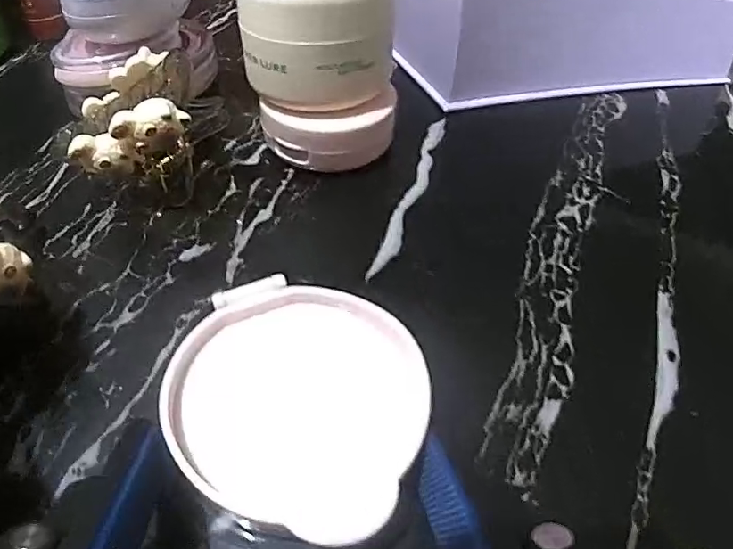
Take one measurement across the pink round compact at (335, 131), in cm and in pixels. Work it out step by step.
True size ≈ 4.6 cm
Edge pixels: (266, 140), (394, 124)
Apparent size = √((394 - 266)² + (140 - 124)²) = 129 px
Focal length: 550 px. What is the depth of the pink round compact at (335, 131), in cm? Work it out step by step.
Depth = focal length × true size / apparent size = 550 × 4.6 / 129 = 19.6 cm
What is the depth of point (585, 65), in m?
0.216
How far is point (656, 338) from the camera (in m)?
0.142
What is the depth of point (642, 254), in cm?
16.3
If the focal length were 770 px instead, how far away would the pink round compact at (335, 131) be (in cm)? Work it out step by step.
Depth = focal length × true size / apparent size = 770 × 4.6 / 129 = 27.5 cm
